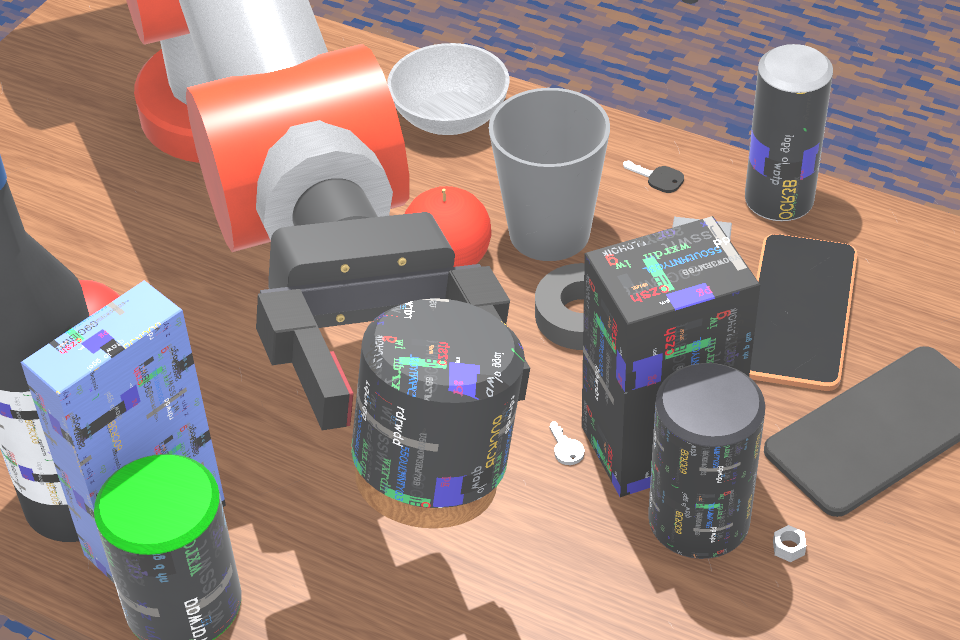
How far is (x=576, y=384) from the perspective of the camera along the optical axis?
4.055ft

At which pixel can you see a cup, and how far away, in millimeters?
(549, 192), 1257 millimeters

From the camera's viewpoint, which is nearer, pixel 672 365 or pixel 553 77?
pixel 672 365

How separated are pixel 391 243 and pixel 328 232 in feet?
0.120

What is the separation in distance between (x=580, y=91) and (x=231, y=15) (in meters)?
1.544

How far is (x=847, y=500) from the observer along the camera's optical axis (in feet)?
3.769

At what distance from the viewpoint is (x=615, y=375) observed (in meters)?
1.097

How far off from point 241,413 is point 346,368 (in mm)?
82

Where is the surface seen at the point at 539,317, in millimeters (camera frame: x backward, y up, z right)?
(-1263, 2, 43)

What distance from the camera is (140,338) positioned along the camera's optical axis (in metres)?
1.020

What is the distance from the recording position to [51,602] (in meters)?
1.123

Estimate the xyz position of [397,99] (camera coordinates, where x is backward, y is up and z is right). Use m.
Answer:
(-1.422, 0.178, -0.067)

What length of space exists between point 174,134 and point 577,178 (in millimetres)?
343

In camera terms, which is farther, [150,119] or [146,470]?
[150,119]

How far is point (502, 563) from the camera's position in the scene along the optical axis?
3.717ft

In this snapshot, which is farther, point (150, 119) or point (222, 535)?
point (150, 119)

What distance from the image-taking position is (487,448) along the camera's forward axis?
0.898 m

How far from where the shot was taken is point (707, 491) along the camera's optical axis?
1.075 metres

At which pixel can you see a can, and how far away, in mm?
(787, 131), 1273 mm
